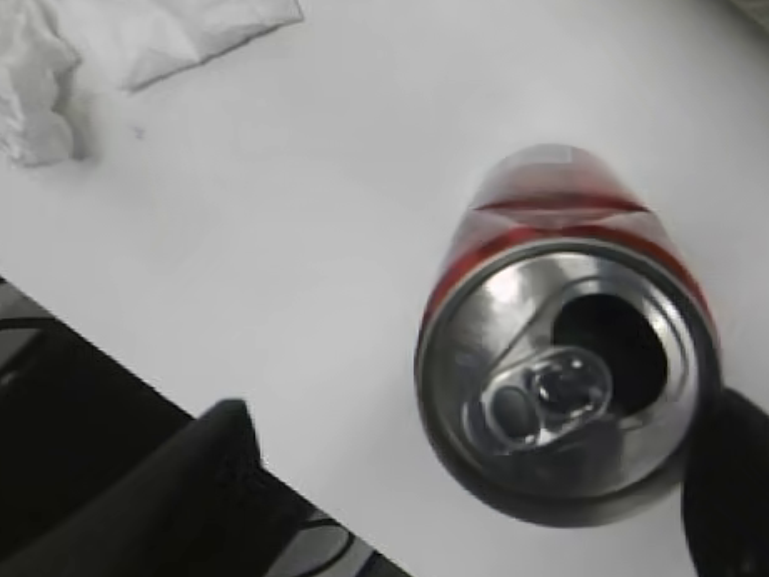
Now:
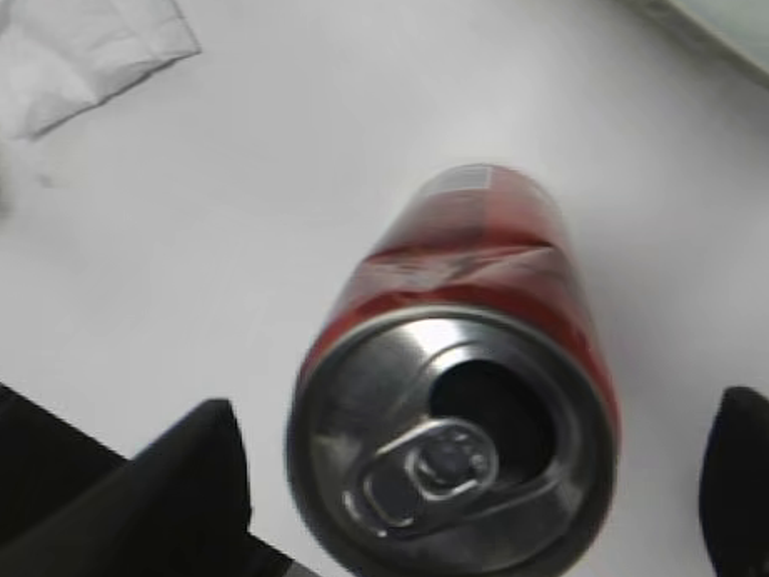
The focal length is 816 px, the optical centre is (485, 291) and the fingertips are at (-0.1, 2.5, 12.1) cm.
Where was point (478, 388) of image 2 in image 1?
[593, 323]
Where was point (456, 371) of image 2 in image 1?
[578, 303]
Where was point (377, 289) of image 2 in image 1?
[505, 226]
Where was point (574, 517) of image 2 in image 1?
[674, 450]
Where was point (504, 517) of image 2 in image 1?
[609, 446]
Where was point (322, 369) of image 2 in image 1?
[457, 294]
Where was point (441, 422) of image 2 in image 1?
[562, 350]
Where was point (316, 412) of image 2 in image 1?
[444, 335]
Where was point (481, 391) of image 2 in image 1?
[596, 326]
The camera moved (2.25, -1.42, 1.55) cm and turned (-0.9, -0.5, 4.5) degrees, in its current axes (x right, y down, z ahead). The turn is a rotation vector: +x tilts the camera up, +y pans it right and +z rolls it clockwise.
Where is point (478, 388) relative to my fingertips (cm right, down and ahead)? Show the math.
Match in image 1: (593, 323)
Lens distortion: small
Corrected for the turn = (593, 323) rotated by (0.9, 0.5, -4.5) degrees = (602, 301)
Disparity in x = 602 - 478 = 124 px
Pixels from centre = 602 - 485 = 117 px
Depth = (focal length * move right - pixels from centre * move ahead) / disparity = (816 * 2.25 - 117 * 1.55) / 124 = (1836 - 181.35) / 124 = 1654.65 / 124 = 13.3 cm
Right of the camera = (x - centre x) * depth / focal length = (478 - 485) * 13.3 / 816 = -0.1 cm
Down from the camera = (y - centre y) * depth / focal length = (388 - 291) * 13.3 / 816 = 1.6 cm
Offset = (right, down, depth) - fingertips = (-0.1, 1.6, 13.3) - (-0.1, 2.5, 12.1) = (0.0, -0.9, 1.2) cm
Between the fingers? no
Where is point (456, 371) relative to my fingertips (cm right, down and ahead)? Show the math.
Match in image 1: (578, 303)
Lens distortion: small
Corrected for the turn = (578, 303) rotated by (0.9, 0.5, -4.5) degrees = (585, 283)
Disparity in x = 585 - 456 = 129 px
Pixels from centre = 585 - 485 = 100 px
Depth = (focal length * move right - pixels from centre * move ahead) / disparity = (816 * 2.25 - 100 * 1.55) / 129 = (1836 - 155) / 129 = 1681 / 129 = 13.0 cm
Right of the camera = (x - centre x) * depth / focal length = (456 - 485) * 13.0 / 816 = -0.5 cm
Down from the camera = (y - centre y) * depth / focal length = (371 - 291) * 13.0 / 816 = 1.3 cm
Offset = (right, down, depth) - fingertips = (-0.5, 1.3, 13.0) - (-0.1, 2.5, 12.1) = (-0.4, -1.2, 0.9) cm
Between the fingers? maybe
